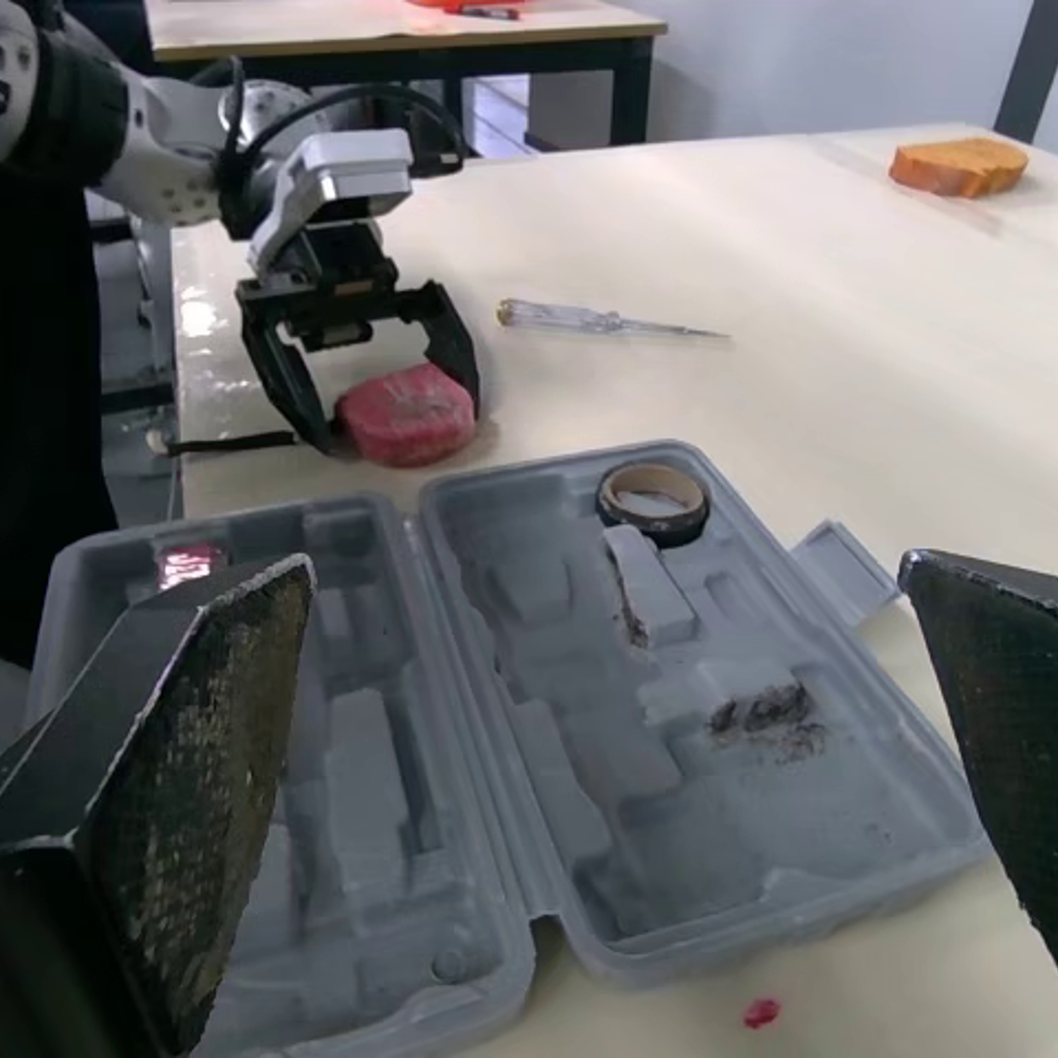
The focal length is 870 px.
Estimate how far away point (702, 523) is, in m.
0.324
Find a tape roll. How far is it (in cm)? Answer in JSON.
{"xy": [653, 497], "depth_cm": 34.0}
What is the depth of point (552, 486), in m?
0.341
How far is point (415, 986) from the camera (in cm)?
20.4
